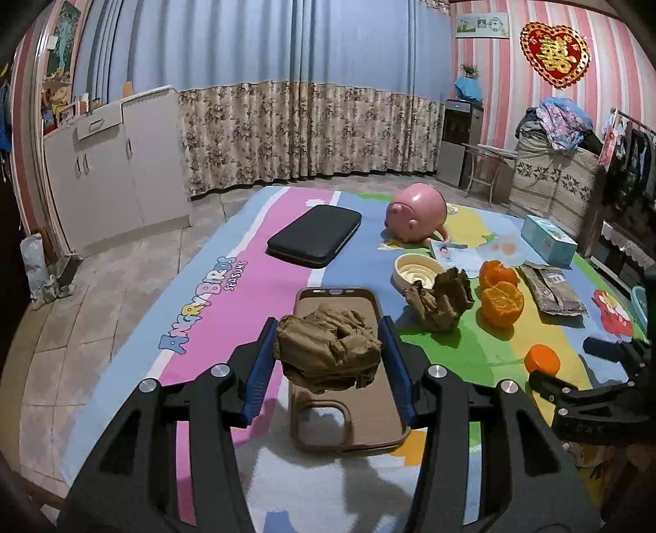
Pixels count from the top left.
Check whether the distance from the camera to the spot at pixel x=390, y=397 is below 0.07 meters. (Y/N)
N

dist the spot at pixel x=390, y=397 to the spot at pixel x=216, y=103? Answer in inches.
86.8 inches

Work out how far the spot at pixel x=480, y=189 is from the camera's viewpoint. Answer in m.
2.315 meters

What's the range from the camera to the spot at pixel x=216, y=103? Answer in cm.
161.5 centimeters

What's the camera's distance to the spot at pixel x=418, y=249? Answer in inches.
12.5 inches

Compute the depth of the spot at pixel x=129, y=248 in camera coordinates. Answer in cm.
124.6 centimeters

